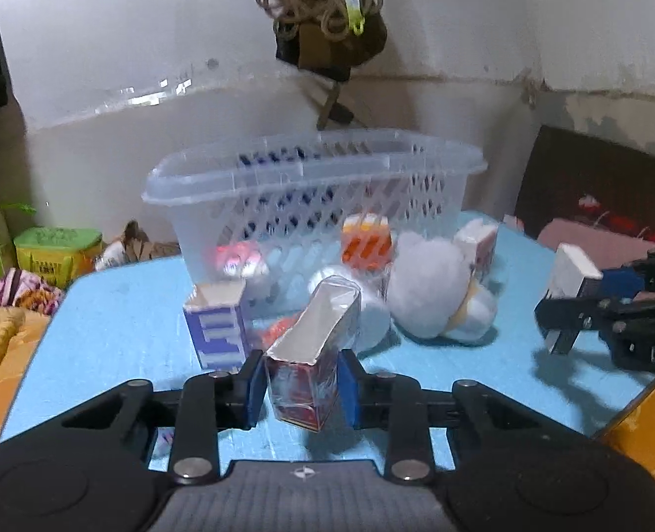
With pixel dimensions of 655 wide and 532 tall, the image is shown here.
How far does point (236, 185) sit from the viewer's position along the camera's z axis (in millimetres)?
225

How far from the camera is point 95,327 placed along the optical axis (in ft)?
0.942

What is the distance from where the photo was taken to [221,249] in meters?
0.258

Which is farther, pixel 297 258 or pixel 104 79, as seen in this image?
pixel 104 79

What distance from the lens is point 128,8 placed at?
72.6 centimetres

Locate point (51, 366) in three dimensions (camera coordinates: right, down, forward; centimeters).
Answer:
(-22.9, 8.4, 23.7)

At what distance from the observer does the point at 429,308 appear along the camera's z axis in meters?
0.237

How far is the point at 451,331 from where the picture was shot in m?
0.241

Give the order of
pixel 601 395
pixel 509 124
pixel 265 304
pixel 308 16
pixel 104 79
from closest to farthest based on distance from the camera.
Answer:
pixel 601 395 → pixel 265 304 → pixel 308 16 → pixel 104 79 → pixel 509 124

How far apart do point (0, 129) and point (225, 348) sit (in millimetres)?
1146

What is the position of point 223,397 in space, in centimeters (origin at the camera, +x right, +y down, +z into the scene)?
(-3.0, 3.8, 10.0)

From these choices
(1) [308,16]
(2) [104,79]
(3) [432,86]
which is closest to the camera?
(1) [308,16]

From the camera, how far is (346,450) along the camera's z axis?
18.2 cm

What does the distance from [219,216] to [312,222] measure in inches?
2.62

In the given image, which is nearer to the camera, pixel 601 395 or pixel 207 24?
pixel 601 395

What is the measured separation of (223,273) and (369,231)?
0.116 metres

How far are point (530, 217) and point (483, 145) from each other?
12.05 inches

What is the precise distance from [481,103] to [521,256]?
946mm

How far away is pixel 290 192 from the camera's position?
24.5 cm

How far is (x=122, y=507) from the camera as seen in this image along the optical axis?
42 millimetres

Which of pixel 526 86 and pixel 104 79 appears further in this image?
pixel 526 86

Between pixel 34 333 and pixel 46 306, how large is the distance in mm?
138

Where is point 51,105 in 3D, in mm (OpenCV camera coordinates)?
(-785, -475, 767)
